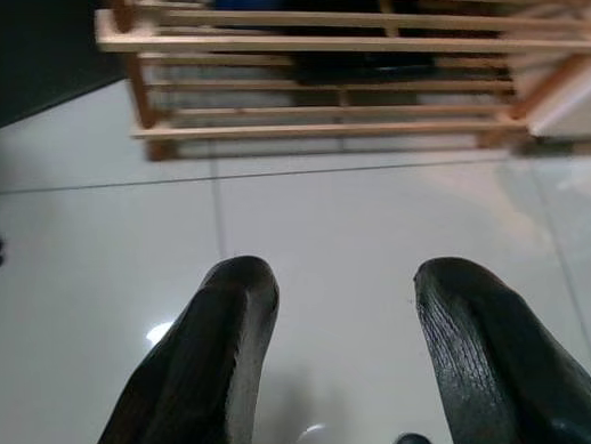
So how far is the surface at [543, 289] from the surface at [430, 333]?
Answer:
I get 78.8 cm.
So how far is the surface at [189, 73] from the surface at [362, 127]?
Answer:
I get 31.6 cm.
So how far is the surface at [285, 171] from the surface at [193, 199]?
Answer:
I get 15.4 cm.
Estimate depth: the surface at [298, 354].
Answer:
Roughly 65.8 cm from the viewpoint.
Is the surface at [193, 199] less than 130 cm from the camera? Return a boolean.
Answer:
True
